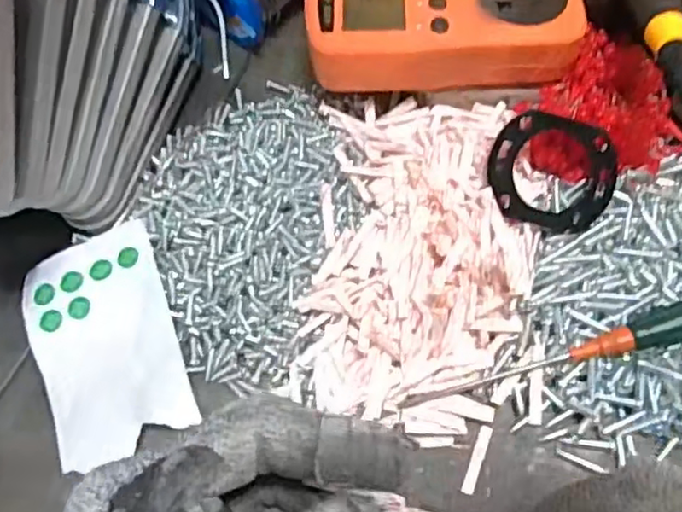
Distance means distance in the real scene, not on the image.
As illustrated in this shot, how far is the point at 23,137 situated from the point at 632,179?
0.828 feet

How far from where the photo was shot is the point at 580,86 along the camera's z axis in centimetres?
28.8

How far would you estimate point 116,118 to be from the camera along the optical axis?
29.0 cm

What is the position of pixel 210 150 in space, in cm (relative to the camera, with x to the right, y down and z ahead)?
(-6.3, -5.2, 31.8)

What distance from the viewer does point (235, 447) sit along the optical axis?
0.183 metres

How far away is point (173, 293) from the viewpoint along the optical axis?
0.293 m

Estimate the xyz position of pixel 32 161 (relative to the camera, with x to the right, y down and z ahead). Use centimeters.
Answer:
(-11.6, -3.6, 25.1)

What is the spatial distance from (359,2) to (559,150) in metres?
0.117

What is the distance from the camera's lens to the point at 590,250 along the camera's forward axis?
28.0 centimetres

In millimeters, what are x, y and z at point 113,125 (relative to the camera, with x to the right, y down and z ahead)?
(-100, -58, 291)

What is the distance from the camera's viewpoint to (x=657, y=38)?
24.2cm

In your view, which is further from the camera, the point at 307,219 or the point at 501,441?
the point at 307,219

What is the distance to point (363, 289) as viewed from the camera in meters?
0.284

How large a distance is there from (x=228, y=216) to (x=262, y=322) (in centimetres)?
5.4

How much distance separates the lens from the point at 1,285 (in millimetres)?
308

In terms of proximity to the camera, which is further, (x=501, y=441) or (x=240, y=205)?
(x=240, y=205)

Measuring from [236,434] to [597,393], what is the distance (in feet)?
0.551

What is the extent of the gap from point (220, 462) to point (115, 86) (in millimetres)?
177

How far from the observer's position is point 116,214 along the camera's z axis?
31.3 centimetres

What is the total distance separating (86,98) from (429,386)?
0.187m
